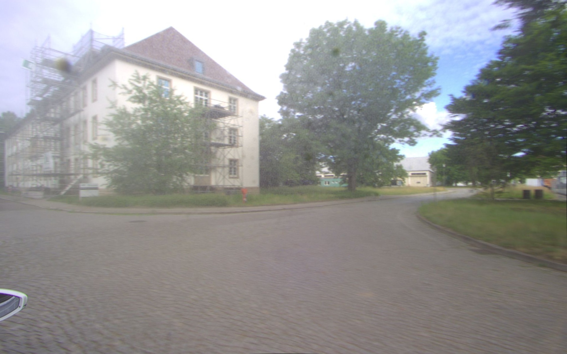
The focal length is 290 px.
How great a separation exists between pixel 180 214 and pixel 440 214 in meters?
12.4

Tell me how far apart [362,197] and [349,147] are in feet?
17.5

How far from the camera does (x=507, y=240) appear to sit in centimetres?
740

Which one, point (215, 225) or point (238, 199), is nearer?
point (215, 225)

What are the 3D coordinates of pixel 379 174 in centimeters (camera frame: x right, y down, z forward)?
(1903, -147, 5764)

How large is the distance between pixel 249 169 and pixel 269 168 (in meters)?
10.0

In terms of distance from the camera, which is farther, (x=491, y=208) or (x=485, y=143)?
(x=485, y=143)

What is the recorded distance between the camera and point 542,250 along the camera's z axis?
633cm

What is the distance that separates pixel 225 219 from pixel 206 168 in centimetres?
1418

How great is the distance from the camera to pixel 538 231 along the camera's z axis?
26.3ft

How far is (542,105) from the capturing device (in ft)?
48.1

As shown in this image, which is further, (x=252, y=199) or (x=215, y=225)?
(x=252, y=199)

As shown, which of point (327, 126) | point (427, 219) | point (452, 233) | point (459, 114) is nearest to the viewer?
point (452, 233)

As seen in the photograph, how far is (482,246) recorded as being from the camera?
7576mm

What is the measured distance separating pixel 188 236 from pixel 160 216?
6.54m

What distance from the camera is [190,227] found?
9.95 metres

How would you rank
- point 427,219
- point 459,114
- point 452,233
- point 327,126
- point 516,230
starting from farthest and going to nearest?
1. point 327,126
2. point 459,114
3. point 427,219
4. point 452,233
5. point 516,230

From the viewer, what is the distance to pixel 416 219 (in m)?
13.6

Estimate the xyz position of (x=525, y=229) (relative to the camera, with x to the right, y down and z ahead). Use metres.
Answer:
(6.76, 1.28, 8.11)

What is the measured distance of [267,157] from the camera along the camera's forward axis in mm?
53188

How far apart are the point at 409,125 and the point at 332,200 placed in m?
13.0

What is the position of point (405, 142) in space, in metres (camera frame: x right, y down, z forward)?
(14.79, -4.66, 35.42)

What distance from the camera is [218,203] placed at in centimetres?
1842
